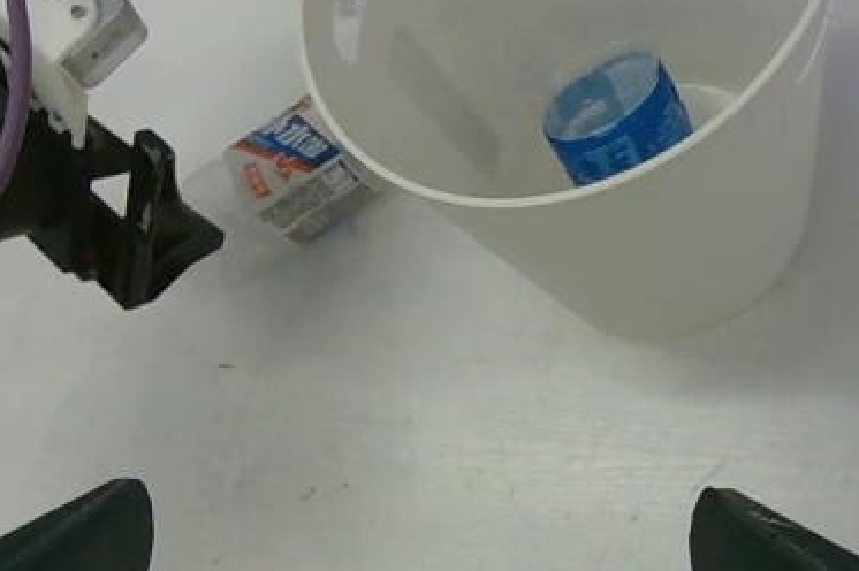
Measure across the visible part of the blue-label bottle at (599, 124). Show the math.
Actual size ~ 6.5 cm
Edges: (552, 151), (676, 83)
Size in the image = sqrt((676 - 552)**2 + (151 - 83)**2) = 141 px
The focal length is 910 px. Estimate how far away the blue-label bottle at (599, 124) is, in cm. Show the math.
Depth = focal length * actual size / size in the image = 910 * 6.5 / 141 = 42.0 cm
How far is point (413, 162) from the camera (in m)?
0.387
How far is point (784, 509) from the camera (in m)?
0.466
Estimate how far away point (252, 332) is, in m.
0.621
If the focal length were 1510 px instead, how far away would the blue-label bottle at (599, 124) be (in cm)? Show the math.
Depth = focal length * actual size / size in the image = 1510 * 6.5 / 141 = 69.6 cm
